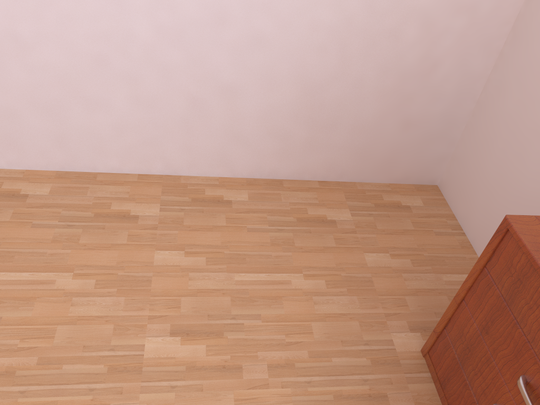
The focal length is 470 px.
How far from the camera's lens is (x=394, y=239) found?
76.9 inches

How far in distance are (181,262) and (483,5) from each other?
1452mm

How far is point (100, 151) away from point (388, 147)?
1254 millimetres

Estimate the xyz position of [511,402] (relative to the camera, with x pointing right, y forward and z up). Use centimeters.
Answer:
(58, 113, -48)

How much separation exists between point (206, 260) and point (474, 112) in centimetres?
129

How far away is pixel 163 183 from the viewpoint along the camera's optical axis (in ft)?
6.66

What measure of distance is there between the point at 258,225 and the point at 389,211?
24.0 inches

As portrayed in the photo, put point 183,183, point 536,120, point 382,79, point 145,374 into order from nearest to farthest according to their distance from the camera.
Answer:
point 145,374, point 536,120, point 382,79, point 183,183

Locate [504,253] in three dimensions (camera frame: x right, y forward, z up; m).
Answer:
(0.59, 1.17, -0.13)

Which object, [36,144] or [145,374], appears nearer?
[145,374]

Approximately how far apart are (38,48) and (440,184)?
1.81m

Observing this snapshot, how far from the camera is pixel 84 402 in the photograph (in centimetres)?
130

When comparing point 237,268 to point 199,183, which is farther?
point 199,183

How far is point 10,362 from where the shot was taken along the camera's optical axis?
1352mm

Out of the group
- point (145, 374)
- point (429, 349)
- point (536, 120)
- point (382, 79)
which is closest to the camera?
point (145, 374)

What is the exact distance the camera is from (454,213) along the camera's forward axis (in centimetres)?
213

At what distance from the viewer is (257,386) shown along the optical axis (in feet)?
4.58

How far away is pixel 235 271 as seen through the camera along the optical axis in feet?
5.63

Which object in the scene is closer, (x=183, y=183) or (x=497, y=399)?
(x=497, y=399)

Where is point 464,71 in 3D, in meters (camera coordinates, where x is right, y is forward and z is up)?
(0.78, 1.88, 0.53)

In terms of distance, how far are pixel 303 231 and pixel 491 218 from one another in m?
0.75

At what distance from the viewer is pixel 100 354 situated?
1.41m

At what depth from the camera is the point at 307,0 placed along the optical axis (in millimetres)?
1633
